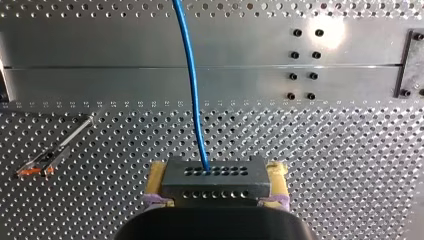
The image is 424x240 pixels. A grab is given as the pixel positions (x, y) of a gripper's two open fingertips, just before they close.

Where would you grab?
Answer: [[28, 147], [63, 172]]

